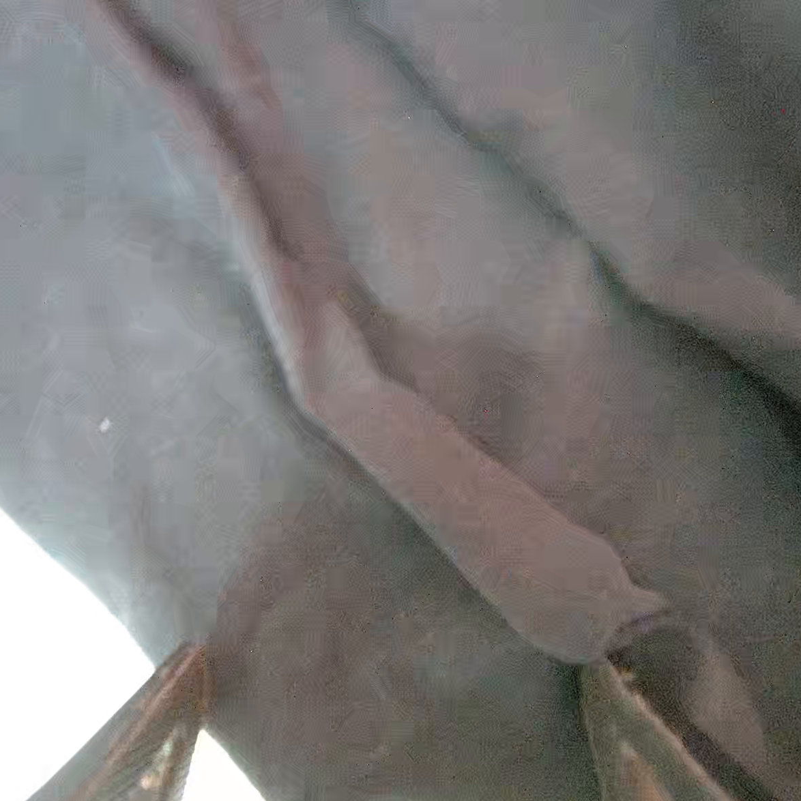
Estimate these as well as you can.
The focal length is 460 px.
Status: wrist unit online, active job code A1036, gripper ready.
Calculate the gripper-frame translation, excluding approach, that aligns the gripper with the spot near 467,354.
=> 1.8 centimetres right and 5.3 centimetres up
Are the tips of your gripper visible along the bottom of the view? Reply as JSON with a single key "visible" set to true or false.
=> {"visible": true}
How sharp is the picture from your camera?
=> It is soft and blurry, with little fine detail visible.
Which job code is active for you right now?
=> The active job code is A1036.
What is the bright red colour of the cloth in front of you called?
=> It isn't red; it's greyish.
